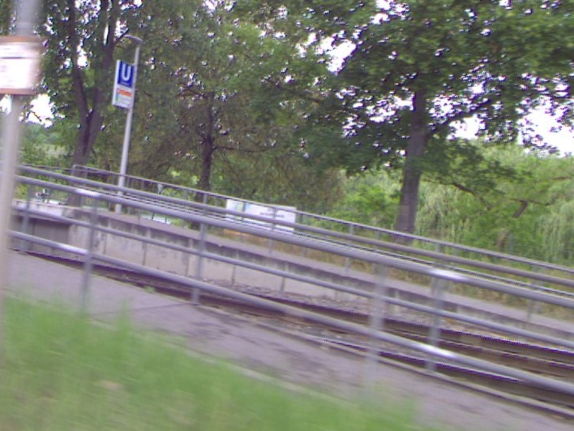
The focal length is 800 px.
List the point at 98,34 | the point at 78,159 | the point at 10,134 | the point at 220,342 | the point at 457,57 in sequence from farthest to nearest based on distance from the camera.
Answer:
the point at 78,159
the point at 98,34
the point at 457,57
the point at 220,342
the point at 10,134

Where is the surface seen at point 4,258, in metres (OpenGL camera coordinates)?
(-0.99, -0.15, -2.69)

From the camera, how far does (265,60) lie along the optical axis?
71.5 ft

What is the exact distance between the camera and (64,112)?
25.7 meters

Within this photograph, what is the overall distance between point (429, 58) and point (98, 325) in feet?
41.7

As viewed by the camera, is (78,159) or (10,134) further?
(78,159)

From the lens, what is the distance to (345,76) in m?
18.1

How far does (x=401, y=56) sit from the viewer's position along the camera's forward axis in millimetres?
17019

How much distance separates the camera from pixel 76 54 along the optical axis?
22044mm

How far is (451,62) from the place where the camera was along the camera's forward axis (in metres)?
17.0

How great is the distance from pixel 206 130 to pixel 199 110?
178 cm

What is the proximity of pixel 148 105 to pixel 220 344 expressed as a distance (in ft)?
72.0

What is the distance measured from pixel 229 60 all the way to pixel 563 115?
912 centimetres

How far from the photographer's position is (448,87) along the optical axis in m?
20.4

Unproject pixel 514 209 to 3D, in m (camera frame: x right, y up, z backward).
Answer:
(11.56, 0.34, -45.15)

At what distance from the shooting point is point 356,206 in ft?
153

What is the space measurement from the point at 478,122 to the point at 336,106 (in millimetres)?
3419

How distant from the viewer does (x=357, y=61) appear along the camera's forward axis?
18032 millimetres

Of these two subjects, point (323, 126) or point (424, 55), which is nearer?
point (424, 55)

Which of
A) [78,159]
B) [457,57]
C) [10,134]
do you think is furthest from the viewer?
[78,159]

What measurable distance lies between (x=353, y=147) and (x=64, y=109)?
422 inches

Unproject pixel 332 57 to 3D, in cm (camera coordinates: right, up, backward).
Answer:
(113, 405, -2188)

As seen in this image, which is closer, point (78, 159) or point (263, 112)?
point (263, 112)
